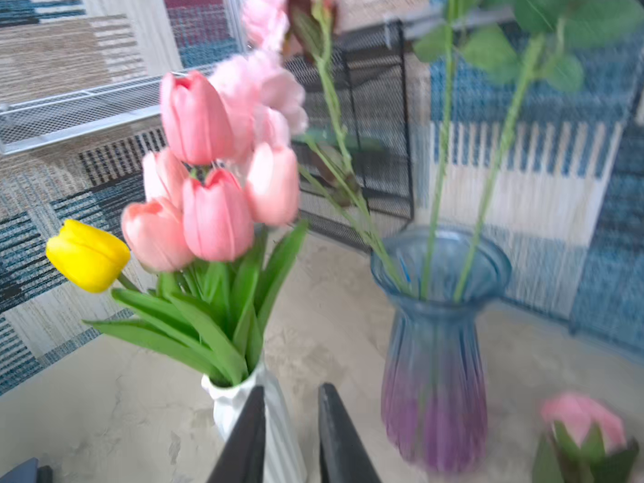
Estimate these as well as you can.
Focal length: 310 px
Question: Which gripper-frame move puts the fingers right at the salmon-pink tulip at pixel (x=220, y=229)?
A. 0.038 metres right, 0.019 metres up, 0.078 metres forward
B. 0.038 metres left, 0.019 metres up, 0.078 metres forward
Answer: B

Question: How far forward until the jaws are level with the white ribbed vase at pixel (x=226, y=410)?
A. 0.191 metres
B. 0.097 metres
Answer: B

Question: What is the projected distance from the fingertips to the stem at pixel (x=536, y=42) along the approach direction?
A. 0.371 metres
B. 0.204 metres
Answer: B

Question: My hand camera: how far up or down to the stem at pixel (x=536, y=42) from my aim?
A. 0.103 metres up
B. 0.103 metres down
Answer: A

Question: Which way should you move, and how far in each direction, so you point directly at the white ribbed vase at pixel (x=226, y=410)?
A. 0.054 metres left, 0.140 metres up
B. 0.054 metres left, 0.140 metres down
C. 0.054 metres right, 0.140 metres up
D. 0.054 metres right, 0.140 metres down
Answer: B

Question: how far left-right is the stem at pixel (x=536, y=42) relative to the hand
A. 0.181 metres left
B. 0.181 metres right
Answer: B

